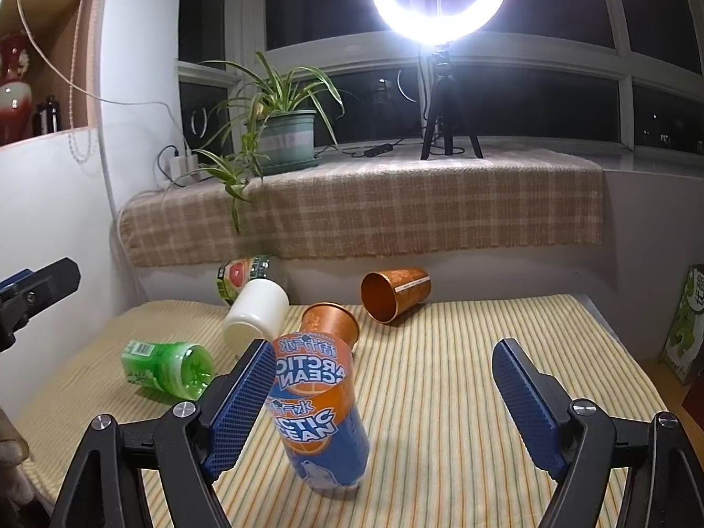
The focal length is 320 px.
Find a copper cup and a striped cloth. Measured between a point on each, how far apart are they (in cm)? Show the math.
Copper cup: pixel (391, 291), depth ≈ 44.7 cm
Striped cloth: pixel (395, 203), depth ≈ 46.7 cm
Difference in the image plane ≈ 12.5 cm
Depth difference = 46.7 - 44.7 = 2.0 cm
Straight-line distance = √(difference in the image plane² + depth difference²) = √(12.5² + 2.0²) = 12.7 cm
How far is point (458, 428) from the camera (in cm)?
26.0
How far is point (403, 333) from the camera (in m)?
0.411
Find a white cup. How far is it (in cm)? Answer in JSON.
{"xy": [258, 313], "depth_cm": 36.1}
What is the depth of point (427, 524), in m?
0.173
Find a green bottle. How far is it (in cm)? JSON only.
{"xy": [179, 369], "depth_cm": 26.9}
